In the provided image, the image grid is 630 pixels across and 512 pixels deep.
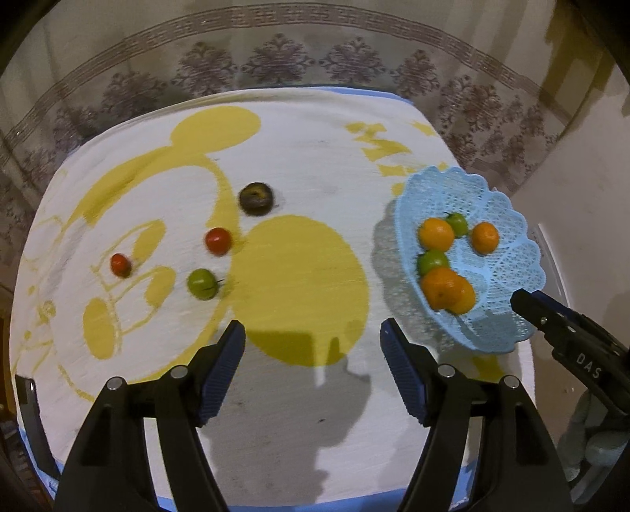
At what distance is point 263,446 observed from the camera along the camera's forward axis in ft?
0.540

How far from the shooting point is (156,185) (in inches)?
10.38

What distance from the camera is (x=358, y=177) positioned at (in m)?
0.286

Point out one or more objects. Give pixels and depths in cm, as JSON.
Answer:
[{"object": "cloth", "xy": [315, 166], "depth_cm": 28.9}]

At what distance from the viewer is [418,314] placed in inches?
8.53

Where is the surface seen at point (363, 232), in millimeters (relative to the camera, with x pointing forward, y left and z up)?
(255, -54, 30)

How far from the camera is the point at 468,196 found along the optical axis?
256 millimetres

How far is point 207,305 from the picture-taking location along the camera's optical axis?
21.5 centimetres

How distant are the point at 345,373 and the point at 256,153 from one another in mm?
283

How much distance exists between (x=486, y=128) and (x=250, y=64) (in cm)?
56.1

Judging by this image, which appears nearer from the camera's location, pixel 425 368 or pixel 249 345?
pixel 425 368

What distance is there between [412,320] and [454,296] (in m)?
0.050

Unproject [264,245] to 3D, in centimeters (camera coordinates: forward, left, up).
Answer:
(24.5, 5.0, 1.5)

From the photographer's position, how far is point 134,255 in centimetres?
22.6

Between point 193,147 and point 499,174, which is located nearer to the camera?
point 193,147

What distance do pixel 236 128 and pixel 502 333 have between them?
0.438 metres

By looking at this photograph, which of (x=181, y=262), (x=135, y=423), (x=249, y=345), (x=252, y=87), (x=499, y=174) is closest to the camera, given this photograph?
(x=135, y=423)

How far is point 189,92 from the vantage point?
36.7 cm
